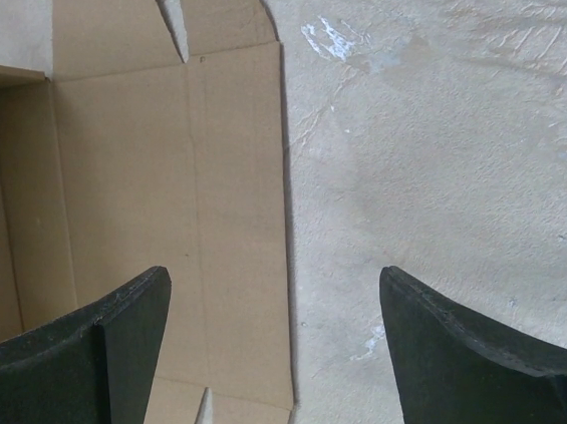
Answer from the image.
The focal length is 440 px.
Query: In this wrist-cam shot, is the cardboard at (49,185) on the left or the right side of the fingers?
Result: Looks like left.
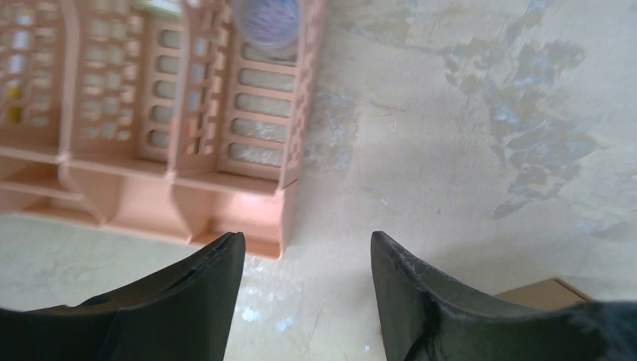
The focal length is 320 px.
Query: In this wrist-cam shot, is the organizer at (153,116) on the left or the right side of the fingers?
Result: Looks like left.
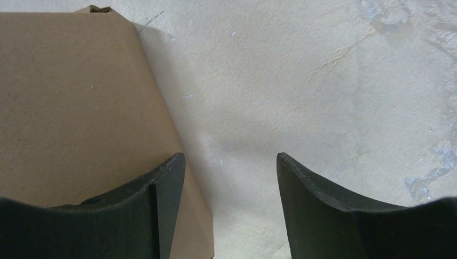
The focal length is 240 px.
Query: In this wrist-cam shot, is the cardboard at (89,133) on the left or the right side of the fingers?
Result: Looks like left.
